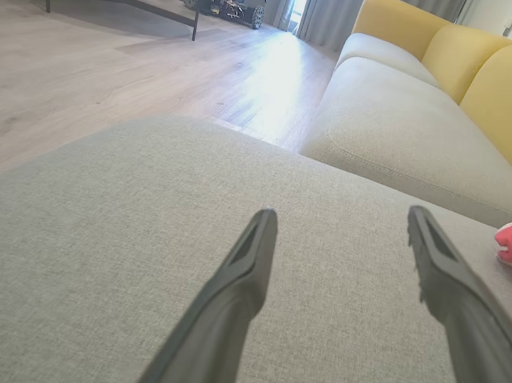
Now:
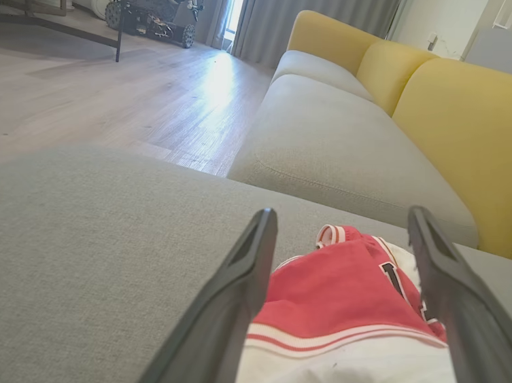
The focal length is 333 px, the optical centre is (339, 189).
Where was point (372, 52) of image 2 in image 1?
[441, 37]
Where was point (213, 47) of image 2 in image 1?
[280, 29]
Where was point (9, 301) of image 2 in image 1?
[131, 252]
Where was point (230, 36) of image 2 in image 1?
[296, 18]
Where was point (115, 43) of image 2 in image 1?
[193, 22]
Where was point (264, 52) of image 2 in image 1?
[329, 35]
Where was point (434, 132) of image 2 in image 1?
[508, 124]
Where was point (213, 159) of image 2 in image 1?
[279, 138]
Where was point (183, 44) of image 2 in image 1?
[253, 25]
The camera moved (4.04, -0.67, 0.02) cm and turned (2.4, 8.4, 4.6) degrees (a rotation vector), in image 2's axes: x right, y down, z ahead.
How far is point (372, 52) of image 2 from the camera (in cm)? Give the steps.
Same point in image 1: (441, 37)
Lens distortion: small
Without the rotation = (441, 37) rotated by (-2.4, -8.4, -4.6) degrees = (377, 52)
Disparity in x = 377 − 372 = 5 px, too small to triangulate
Depth ≈ 247.8 cm
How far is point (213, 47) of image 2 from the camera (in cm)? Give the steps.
Same point in image 1: (280, 29)
Lens distortion: small
Without the rotation = (280, 29) rotated by (-2.4, -8.4, -4.6) degrees = (217, 47)
Disparity in x = 217 − 213 = 4 px, too small to triangulate
Depth ≈ 341.5 cm
